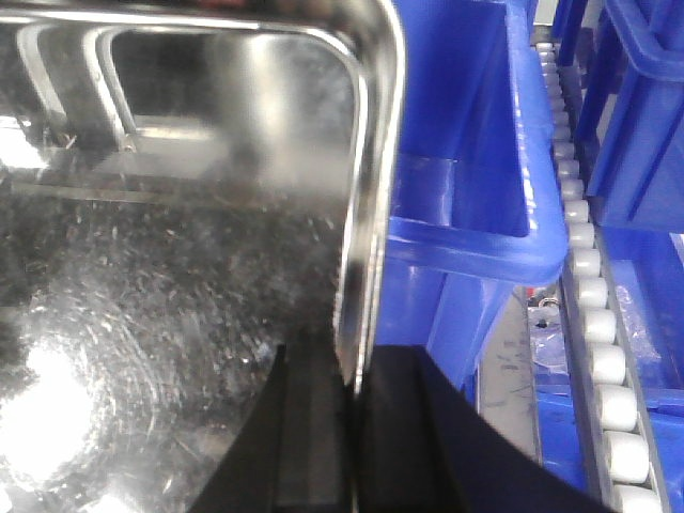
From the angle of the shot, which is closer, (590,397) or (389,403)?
(389,403)

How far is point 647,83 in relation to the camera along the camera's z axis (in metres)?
0.40

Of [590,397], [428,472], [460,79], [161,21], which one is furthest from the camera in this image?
[460,79]

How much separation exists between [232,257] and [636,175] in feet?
1.41

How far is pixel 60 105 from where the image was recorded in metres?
0.17

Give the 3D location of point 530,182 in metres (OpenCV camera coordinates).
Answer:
(0.098, -0.030, 0.276)

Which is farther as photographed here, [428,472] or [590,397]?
[590,397]

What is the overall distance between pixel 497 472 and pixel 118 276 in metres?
0.12

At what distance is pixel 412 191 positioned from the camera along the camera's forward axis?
1.939 feet

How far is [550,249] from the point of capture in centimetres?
24.4

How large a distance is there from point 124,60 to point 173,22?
0.78 inches

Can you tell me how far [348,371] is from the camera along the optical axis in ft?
0.35

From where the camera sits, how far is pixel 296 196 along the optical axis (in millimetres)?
153

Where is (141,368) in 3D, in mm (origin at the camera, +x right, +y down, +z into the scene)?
(-55, 35, 146)

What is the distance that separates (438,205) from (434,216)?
18 mm

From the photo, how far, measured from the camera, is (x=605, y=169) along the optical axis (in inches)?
19.13

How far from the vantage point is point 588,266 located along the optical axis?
1.582 feet

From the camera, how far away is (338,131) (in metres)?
0.15

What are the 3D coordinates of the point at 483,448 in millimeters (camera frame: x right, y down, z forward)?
(21, 31, 79)

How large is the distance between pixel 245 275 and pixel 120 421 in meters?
0.05

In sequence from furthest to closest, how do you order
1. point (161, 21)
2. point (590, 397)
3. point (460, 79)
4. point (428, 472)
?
1. point (460, 79)
2. point (590, 397)
3. point (161, 21)
4. point (428, 472)

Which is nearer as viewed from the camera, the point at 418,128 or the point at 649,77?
the point at 649,77

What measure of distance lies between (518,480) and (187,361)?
0.10m
